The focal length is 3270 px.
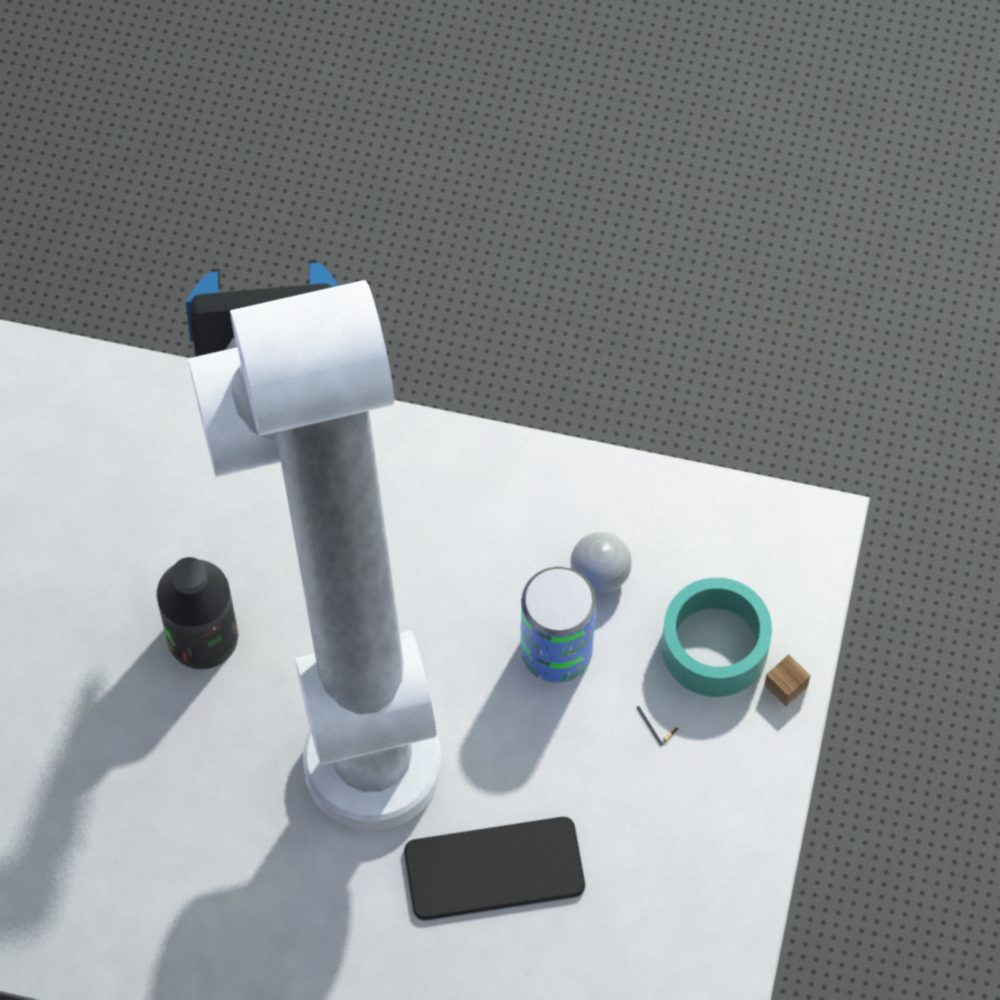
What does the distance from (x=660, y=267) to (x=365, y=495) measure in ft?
5.45

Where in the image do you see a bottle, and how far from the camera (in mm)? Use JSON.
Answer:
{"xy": [197, 613], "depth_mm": 2871}

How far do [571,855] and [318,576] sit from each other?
1.507ft

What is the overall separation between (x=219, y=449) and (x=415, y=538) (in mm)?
557

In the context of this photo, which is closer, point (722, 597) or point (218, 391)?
point (218, 391)

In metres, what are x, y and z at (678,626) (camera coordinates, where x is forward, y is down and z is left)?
(2.987, 0.116, -0.163)

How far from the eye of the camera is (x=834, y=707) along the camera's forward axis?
386.4 cm

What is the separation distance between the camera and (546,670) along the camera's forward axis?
2940 mm

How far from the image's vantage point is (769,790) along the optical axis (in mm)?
2926

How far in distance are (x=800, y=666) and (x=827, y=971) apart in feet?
2.90

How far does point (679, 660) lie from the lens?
9.598ft

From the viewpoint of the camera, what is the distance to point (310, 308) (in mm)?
2365

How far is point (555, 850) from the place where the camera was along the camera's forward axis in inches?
113.95

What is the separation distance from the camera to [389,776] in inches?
112.79

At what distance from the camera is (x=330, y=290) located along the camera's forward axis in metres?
2.39

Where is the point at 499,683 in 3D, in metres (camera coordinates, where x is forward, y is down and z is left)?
(2.968, 0.167, 0.000)

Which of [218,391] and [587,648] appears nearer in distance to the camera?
[218,391]

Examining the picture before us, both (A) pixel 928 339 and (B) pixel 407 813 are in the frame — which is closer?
(B) pixel 407 813

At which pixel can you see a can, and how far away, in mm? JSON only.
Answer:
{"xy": [557, 624], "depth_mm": 2860}
